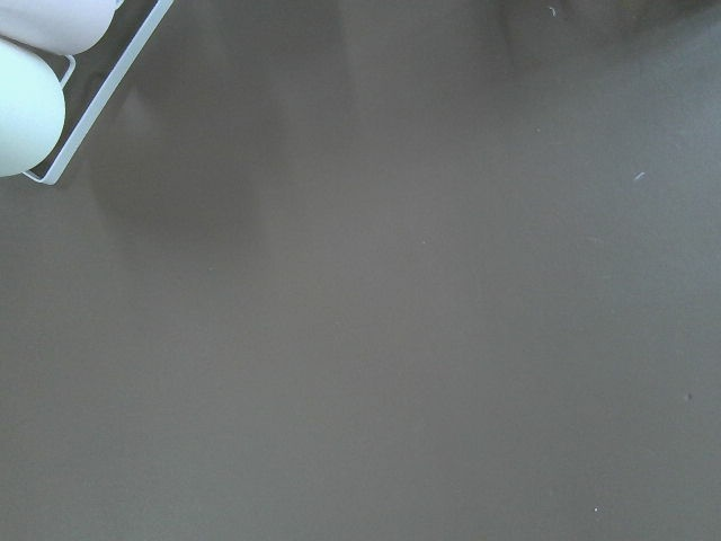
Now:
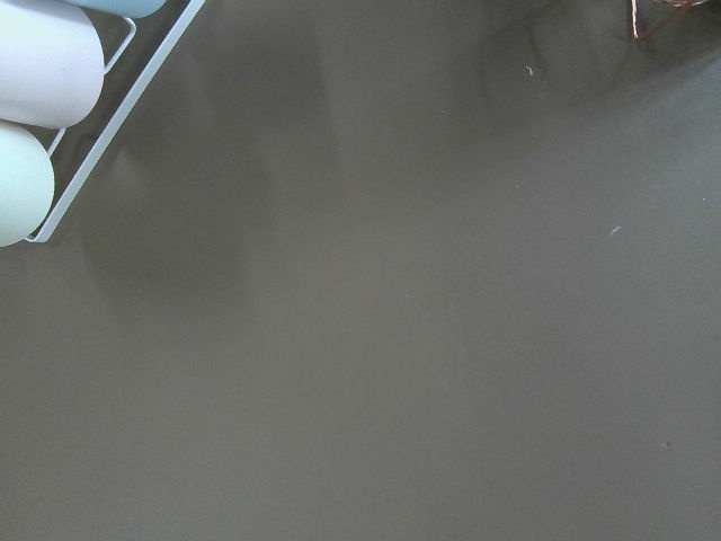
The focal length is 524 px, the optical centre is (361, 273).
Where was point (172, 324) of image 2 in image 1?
[184, 269]
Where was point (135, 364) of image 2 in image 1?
[146, 310]
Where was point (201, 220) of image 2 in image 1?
[213, 163]
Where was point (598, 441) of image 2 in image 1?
[619, 392]
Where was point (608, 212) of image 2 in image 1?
[632, 158]
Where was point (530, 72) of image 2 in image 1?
[552, 13]
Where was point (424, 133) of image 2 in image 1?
[443, 75]
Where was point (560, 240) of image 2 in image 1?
[582, 186]
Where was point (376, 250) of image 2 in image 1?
[393, 195]
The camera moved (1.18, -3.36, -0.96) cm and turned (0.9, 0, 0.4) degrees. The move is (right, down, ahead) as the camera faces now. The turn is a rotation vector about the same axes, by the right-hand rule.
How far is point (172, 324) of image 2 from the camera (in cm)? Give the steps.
In image 1: (184, 269)
Lens distortion: small
Corrected for the turn = (184, 269) rotated by (-0.9, 0, -0.4) degrees = (184, 278)
Shift in y = 278 - 324 = -46 px
Pixels from centre = 278 - 273 = 5 px
Depth = (focal length * move down - pixels from centre * move ahead) / shift = (524 * (-3.36) - 5 * (-0.96)) / (-46) = (-1760.64 - (-4.8)) / (-46) = -1755.84 / (-46) = 38.2 cm
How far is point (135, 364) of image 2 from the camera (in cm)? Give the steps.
In image 1: (146, 310)
Lens distortion: small
Corrected for the turn = (146, 310) rotated by (-0.9, 0, -0.4) degrees = (146, 320)
Shift in y = 320 - 364 = -44 px
Pixels from centre = 320 - 273 = 47 px
Depth = (focal length * move down - pixels from centre * move ahead) / shift = (524 * (-3.36) - 47 * (-0.96)) / (-44) = (-1760.64 - (-45.12)) / (-44) = -1715.52 / (-44) = 39.0 cm
